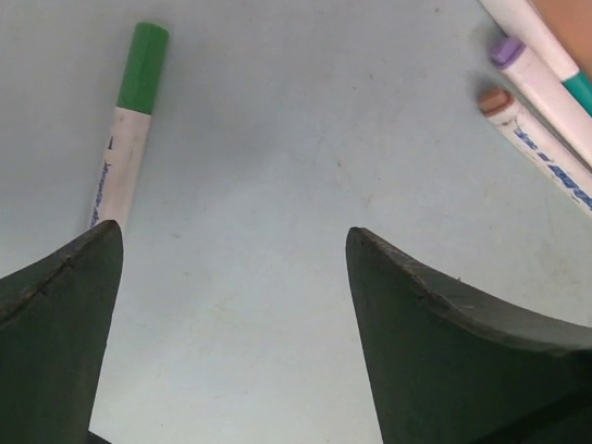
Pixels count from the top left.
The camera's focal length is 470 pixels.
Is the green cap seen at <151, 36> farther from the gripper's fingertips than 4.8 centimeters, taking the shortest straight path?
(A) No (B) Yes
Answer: B
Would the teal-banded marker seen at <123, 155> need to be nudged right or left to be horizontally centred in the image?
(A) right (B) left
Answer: A
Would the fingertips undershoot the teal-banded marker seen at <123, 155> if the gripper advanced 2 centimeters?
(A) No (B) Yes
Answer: B
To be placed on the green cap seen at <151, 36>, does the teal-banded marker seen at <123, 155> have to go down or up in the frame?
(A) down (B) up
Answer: B
